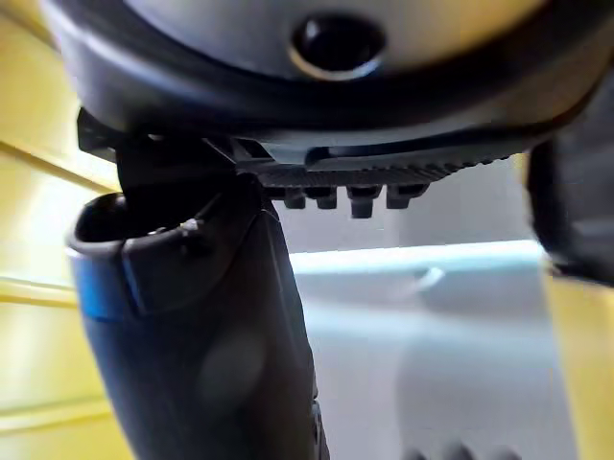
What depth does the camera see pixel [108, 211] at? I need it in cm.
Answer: The camera is 6.2 cm from pixel [108, 211].
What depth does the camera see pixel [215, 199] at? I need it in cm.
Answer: The camera is 6.2 cm from pixel [215, 199].
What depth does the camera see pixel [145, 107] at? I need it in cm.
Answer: The camera is 5.5 cm from pixel [145, 107].
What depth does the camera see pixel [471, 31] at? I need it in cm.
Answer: The camera is 4.2 cm from pixel [471, 31].
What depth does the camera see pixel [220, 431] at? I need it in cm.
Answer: The camera is 6.0 cm from pixel [220, 431].
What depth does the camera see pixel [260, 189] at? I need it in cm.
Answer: The camera is 7.3 cm from pixel [260, 189].
